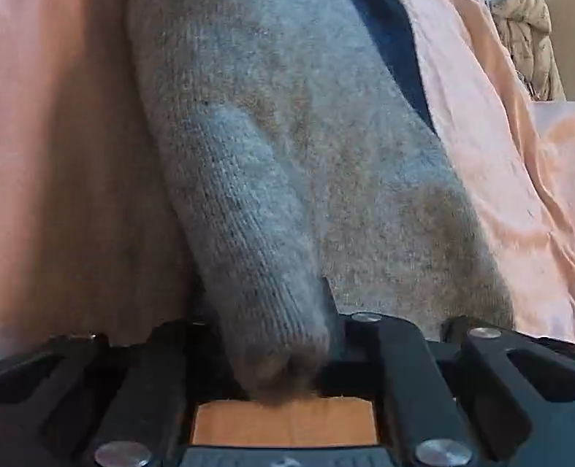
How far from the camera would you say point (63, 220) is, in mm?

Estimated at 131 mm.

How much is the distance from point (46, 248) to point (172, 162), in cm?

~3.9 cm

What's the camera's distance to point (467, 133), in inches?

Roughly 18.6 in from the viewpoint.

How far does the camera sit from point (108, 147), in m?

0.150 m, roughly.

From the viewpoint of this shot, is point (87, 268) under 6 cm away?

No.

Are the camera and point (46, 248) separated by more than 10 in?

No.

